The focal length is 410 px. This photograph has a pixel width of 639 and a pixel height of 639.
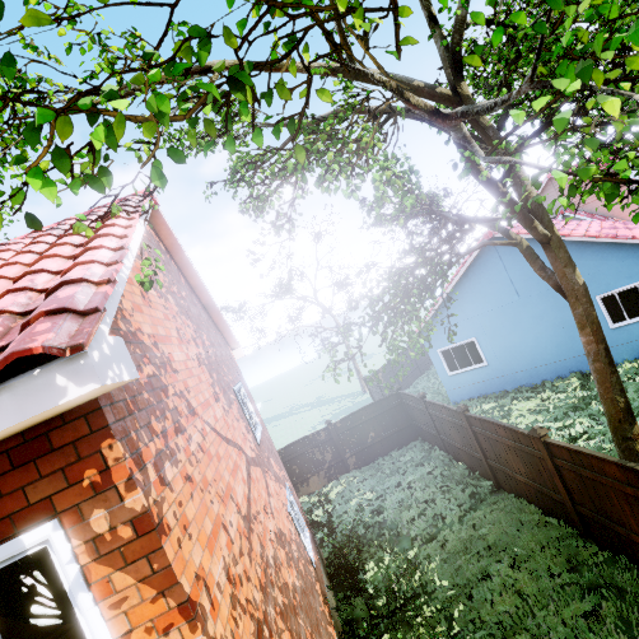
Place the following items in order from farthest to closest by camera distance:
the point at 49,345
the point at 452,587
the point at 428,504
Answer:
the point at 428,504 > the point at 452,587 > the point at 49,345

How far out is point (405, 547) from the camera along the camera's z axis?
35.8ft

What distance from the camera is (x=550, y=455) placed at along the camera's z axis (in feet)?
26.9

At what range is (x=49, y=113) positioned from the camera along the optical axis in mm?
1757

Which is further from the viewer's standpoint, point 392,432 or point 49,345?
point 392,432

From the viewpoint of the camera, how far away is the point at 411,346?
9066 mm

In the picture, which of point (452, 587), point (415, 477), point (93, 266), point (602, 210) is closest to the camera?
point (93, 266)

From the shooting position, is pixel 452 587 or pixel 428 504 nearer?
pixel 452 587

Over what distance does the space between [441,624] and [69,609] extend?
24.7 ft

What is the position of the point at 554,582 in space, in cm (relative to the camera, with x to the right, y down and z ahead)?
(449, 501, 779)

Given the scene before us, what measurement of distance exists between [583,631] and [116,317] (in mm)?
8302

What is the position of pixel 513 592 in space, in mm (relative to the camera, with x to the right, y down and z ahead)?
(3795, 5327, 7979)

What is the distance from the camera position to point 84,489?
267 centimetres

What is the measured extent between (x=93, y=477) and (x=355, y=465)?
630 inches

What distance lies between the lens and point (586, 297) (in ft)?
28.0

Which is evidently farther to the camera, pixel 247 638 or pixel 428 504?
pixel 428 504

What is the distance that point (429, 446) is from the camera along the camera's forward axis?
16.5 m

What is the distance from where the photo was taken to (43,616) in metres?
2.73

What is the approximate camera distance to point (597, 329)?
8.59 metres

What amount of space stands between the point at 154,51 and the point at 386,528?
13018 mm

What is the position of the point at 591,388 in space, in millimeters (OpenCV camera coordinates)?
(10337, 2634, 15407)

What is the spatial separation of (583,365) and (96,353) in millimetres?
18937

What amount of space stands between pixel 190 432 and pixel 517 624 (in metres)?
7.10
